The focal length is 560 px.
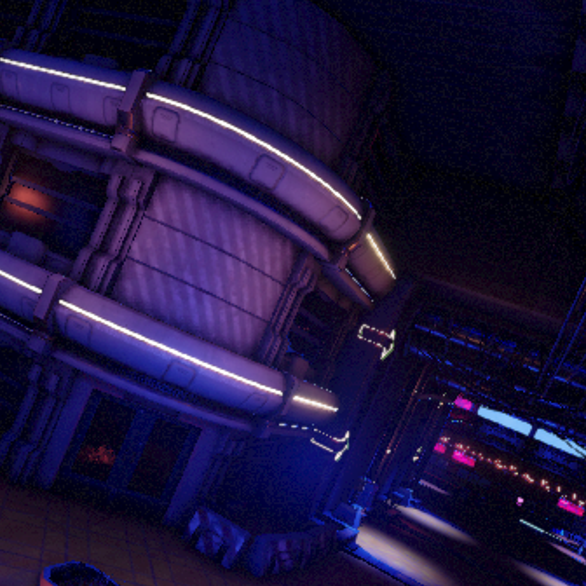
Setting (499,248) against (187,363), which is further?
(499,248)

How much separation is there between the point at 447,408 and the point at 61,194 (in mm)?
37590

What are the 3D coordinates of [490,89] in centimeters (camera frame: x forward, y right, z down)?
(1422, 455, -454)

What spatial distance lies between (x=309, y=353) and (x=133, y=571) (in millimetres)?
9153

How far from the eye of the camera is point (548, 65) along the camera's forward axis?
12652 millimetres

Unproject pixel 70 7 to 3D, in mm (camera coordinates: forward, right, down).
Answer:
(15640, -5814, -7199)

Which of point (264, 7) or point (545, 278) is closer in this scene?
point (264, 7)

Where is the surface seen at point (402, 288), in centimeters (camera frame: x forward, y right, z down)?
(1871, 352, 1)

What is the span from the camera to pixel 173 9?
14516 millimetres

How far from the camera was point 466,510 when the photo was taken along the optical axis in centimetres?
4325

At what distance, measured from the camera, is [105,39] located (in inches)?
596

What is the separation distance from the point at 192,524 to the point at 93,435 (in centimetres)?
322

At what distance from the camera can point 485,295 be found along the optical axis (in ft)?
57.1

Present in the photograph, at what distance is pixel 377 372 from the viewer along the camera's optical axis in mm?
20201

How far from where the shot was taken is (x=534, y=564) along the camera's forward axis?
3155 centimetres

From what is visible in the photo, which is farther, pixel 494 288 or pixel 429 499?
pixel 429 499

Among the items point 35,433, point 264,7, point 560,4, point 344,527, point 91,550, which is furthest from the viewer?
point 344,527

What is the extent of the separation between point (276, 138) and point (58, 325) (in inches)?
239

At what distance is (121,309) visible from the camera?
11.7 meters

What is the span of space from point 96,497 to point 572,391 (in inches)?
656

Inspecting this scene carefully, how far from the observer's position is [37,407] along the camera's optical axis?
12472 mm

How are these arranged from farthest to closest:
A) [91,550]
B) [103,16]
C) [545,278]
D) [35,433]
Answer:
[545,278] > [103,16] > [35,433] > [91,550]

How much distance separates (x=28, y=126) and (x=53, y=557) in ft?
33.5
